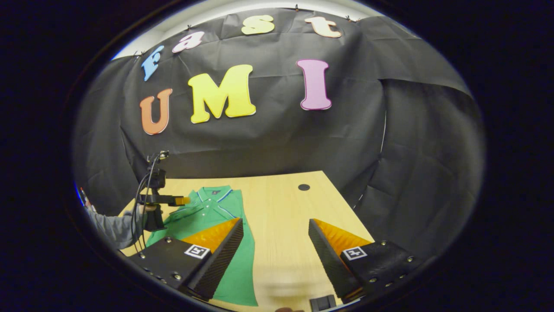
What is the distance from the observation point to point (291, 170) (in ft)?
2.49

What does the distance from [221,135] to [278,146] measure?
0.30 meters

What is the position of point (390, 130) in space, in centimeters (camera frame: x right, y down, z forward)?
(66.1, -19.7, 59.3)

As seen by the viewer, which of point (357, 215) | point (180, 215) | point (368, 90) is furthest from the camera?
point (357, 215)

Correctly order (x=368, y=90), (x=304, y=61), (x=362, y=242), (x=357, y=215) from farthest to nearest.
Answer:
(x=357, y=215) → (x=368, y=90) → (x=304, y=61) → (x=362, y=242)

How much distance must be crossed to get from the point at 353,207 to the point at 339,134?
2.116 ft

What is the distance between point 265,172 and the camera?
0.75m

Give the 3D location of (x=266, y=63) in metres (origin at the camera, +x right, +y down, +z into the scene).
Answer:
(-0.055, -0.545, 0.534)

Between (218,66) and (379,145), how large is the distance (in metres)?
1.06

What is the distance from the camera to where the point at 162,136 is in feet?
2.03

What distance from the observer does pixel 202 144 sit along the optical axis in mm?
665

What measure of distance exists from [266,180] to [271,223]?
0.30m

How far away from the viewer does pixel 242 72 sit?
54.2 cm

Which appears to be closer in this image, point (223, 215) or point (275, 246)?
point (275, 246)

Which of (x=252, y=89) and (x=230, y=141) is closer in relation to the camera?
(x=252, y=89)

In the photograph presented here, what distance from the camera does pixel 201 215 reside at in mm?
447

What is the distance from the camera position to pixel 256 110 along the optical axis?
619 mm

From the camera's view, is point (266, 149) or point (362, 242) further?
point (266, 149)

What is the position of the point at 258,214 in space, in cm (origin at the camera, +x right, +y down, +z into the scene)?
(-7.3, 22.7, 47.1)

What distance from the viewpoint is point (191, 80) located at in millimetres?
526

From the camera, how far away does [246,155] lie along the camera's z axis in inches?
27.73

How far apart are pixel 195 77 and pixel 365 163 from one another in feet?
3.73

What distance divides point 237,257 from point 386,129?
3.249 feet
